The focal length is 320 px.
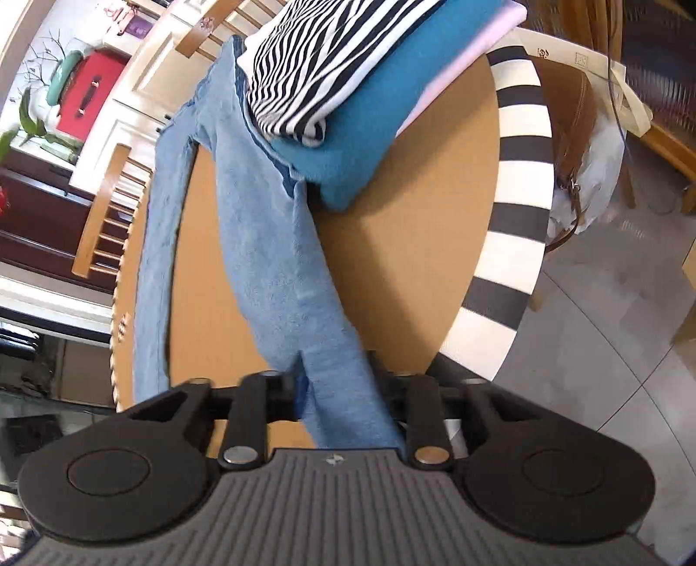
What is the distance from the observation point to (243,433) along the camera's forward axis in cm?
6.5

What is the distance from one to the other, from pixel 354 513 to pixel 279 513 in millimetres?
12

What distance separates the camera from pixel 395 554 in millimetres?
36

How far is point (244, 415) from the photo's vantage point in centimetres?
7.3

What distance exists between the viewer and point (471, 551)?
3.5cm

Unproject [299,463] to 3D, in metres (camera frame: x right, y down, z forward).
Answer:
(-0.010, 0.032, 0.057)

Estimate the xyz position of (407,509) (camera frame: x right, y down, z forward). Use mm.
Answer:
(10, 35, 45)

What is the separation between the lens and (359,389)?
100mm

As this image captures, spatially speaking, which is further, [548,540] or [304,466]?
[304,466]

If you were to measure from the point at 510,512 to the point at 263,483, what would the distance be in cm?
4.4

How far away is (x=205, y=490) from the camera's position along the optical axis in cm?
4.6

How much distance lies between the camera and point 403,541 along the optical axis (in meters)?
0.039

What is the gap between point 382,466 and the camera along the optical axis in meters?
0.056

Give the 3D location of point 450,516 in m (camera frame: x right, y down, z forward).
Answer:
(0.017, 0.036, 0.043)

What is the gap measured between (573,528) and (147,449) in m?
0.081

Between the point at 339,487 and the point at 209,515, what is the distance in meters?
0.023

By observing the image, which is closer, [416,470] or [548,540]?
[548,540]

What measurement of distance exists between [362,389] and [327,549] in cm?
6.3

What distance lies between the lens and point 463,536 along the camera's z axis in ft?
0.125
